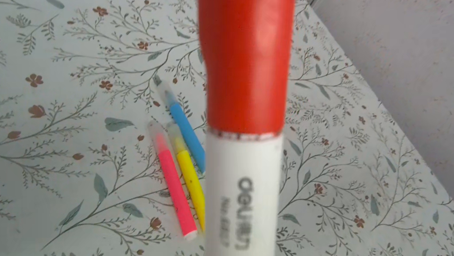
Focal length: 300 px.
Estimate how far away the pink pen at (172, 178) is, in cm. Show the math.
True span ≈ 14.3 cm
Edges: (153, 120), (192, 238)
Span in pixels = sqrt((192 - 153)^2 + (238 - 120)^2) = 124 px
Distance from the camera = focal length * true span / span in pixels = 300 * 14.3 / 124 = 34.6 cm
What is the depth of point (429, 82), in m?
0.617
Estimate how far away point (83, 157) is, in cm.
31.7
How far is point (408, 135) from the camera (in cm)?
67.0
